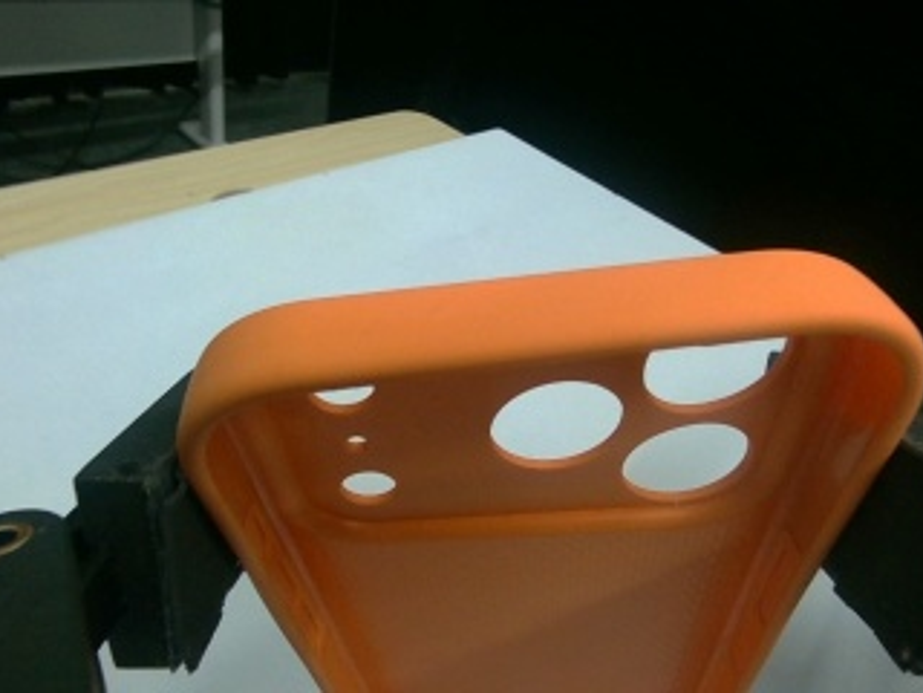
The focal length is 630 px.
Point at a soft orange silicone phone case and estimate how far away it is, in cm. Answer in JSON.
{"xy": [517, 576], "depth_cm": 8.8}
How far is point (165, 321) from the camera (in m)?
0.294
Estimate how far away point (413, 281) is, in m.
0.359
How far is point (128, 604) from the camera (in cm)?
6.8
